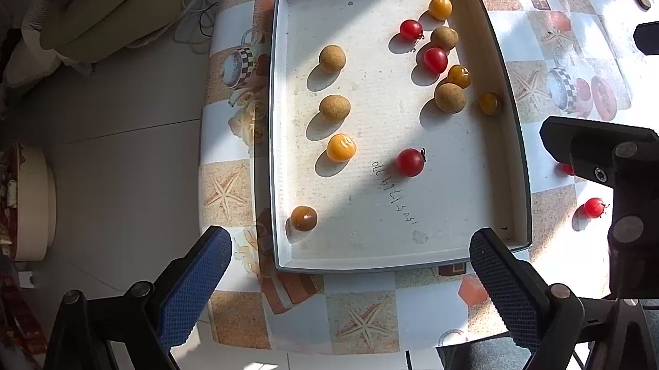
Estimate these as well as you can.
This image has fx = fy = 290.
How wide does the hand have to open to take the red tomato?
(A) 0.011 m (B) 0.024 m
B

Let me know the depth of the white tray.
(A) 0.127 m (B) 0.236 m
B

